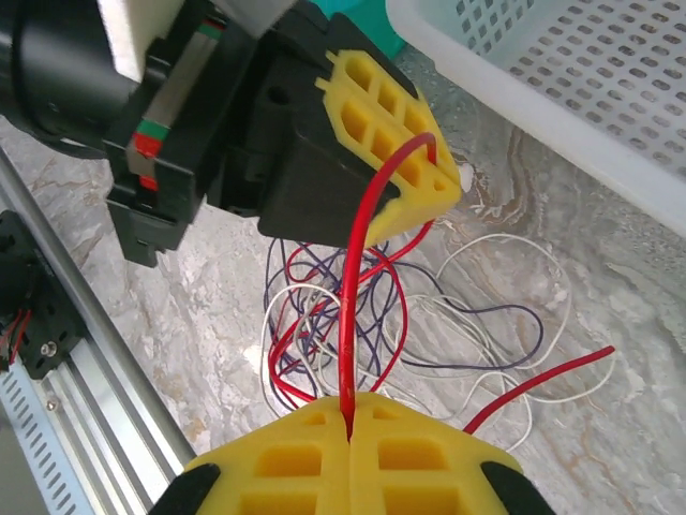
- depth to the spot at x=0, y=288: 0.38 meters
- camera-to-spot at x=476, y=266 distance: 0.28 meters
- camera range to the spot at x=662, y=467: 0.22 meters
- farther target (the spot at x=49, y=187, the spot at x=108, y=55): The spot at x=49, y=187
